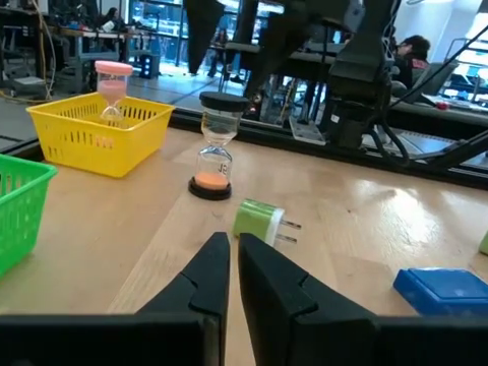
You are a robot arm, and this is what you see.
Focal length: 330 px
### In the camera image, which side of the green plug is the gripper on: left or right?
left

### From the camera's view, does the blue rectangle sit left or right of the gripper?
right

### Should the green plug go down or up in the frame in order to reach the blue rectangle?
down

